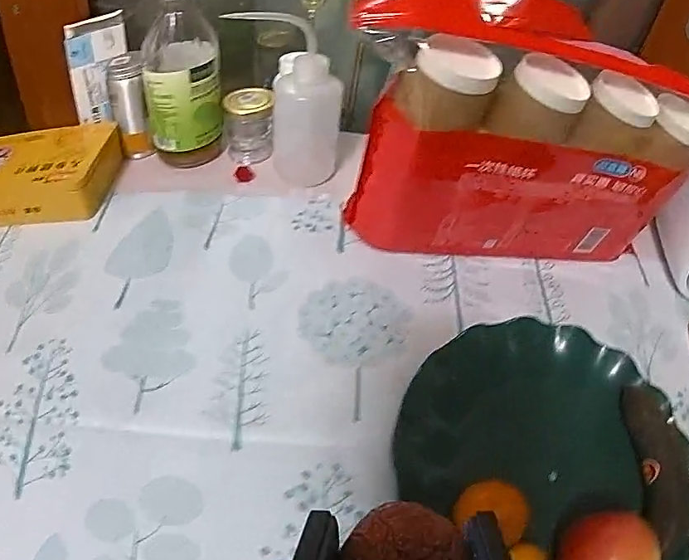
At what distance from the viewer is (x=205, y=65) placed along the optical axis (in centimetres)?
43.9

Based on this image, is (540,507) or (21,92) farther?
(21,92)

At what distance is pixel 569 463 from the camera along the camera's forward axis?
0.327 m

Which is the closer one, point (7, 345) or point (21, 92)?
point (7, 345)

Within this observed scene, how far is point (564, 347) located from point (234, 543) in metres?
0.288

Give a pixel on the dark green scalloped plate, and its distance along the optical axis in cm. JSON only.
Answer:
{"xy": [513, 393], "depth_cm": 36.1}

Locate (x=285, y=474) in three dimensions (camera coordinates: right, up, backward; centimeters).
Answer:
(-4.0, -12.6, -31.5)

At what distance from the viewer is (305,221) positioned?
47.0 cm

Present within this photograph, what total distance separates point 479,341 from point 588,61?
226 millimetres

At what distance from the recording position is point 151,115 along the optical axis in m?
0.474

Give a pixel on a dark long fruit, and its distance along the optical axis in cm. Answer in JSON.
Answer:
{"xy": [667, 451], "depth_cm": 30.1}

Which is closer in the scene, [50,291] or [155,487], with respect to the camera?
[155,487]

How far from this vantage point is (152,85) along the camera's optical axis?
1.437 feet

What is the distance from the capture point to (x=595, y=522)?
25.2 centimetres

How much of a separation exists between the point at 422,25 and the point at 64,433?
364 mm

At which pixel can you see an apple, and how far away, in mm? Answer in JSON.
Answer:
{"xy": [608, 559], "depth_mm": 232}

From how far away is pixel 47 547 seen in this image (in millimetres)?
265

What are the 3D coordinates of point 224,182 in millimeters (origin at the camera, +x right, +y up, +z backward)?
(-121, 101, -501)

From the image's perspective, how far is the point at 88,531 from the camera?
10.89 inches

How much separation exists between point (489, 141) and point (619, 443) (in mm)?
249

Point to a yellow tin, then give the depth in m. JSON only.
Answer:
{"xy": [36, 173], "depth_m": 0.434}
